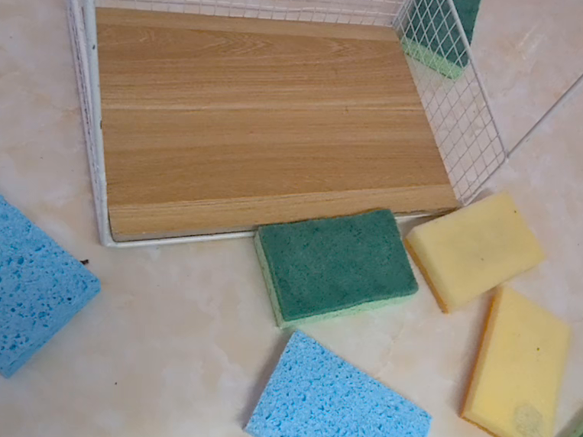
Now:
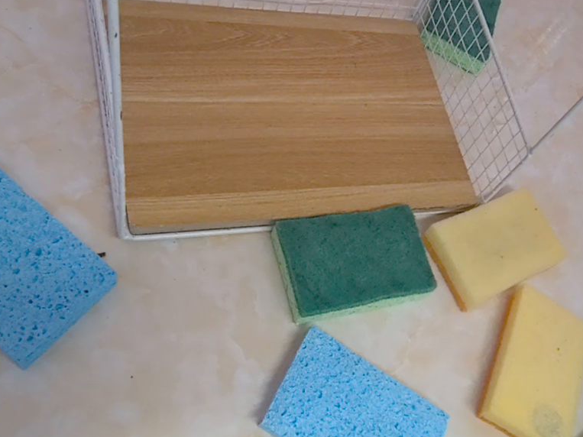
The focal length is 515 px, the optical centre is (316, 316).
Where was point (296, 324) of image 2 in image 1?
[279, 328]
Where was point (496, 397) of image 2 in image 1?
[477, 397]
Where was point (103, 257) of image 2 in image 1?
[86, 265]
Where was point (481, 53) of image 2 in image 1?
[460, 59]
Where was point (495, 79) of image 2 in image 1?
[473, 85]
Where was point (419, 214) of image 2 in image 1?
[401, 218]
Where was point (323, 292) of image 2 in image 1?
[306, 297]
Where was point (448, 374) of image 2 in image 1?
[430, 375]
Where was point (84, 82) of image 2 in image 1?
[65, 91]
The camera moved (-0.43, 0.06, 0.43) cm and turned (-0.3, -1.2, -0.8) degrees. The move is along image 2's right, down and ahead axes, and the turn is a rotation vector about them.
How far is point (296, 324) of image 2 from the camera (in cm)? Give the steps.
Match in image 1: (279, 328)
Lens distortion: small
Without the rotation = (279, 328) rotated by (0.3, 1.2, 0.8) degrees = (290, 325)
Parallax in x = 290 - 296 = -6 px, too small to triangulate
Depth by eye ≈ 37.3 cm
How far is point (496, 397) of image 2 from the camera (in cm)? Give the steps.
Match in image 1: (477, 397)
Lens distortion: small
Without the rotation = (477, 397) rotated by (0.3, 1.2, 0.8) degrees = (488, 397)
Parallax in x = 488 - 496 = -8 px, too small to triangulate
Depth by eye ≈ 38.4 cm
